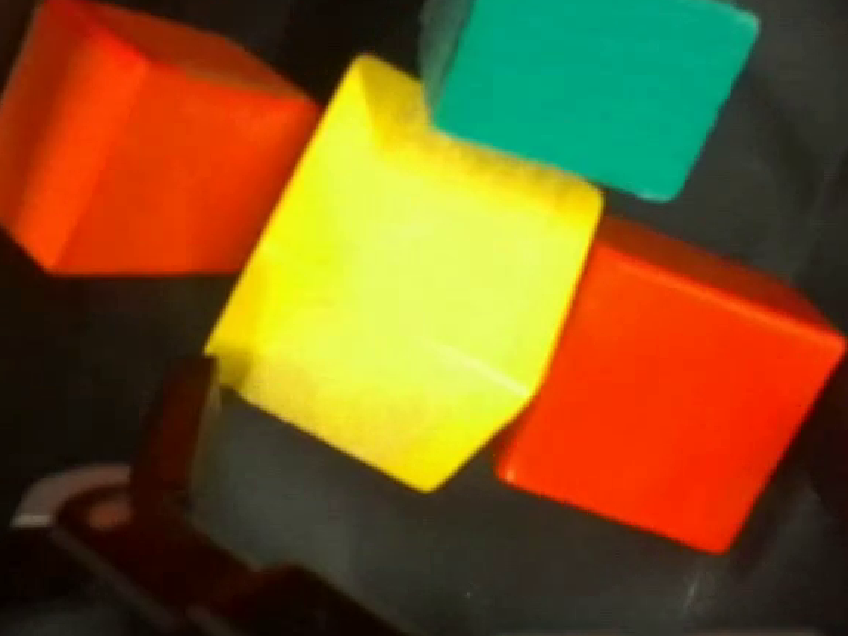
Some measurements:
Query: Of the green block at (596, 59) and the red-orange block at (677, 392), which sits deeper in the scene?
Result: red-orange block
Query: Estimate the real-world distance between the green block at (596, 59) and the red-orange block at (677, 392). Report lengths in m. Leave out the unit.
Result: 0.051
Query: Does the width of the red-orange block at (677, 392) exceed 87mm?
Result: no
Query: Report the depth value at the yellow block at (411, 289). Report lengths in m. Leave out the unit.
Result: 0.146
